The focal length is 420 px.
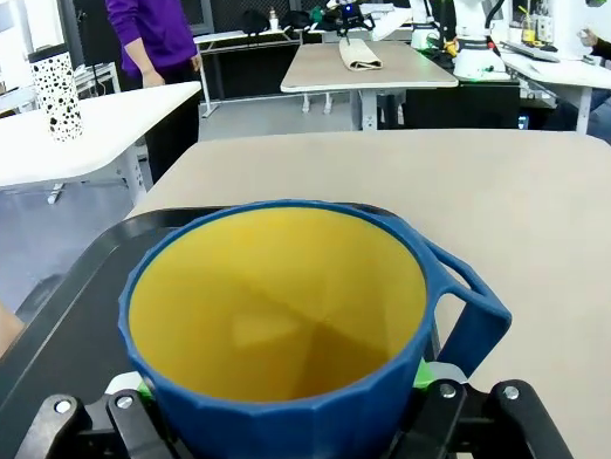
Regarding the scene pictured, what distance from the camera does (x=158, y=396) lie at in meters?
0.087

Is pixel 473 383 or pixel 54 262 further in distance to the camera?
pixel 54 262

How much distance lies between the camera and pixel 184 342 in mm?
125

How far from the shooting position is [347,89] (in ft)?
4.250

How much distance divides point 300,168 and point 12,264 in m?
2.232

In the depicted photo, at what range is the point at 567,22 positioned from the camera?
10.607ft

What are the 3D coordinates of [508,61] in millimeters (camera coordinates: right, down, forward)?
(845, -682, 1516)

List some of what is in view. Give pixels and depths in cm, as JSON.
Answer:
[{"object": "mug", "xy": [299, 338], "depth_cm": 15.2}, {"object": "speckled tumbler", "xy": [57, 96], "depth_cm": 64.8}]

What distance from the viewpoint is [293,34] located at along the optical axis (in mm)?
3475

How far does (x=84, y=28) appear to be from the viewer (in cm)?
405.1

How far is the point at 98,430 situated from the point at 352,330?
0.281ft

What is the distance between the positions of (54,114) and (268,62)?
3.512 m

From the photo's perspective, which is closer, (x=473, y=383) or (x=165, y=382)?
(x=165, y=382)

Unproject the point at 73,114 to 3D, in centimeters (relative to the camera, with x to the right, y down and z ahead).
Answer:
(-42.9, -21.2, 68.3)

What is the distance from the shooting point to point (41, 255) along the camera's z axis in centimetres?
202.9

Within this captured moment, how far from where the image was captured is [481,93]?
1348mm

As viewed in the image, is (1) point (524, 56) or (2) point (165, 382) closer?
(2) point (165, 382)

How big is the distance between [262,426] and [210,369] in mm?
69
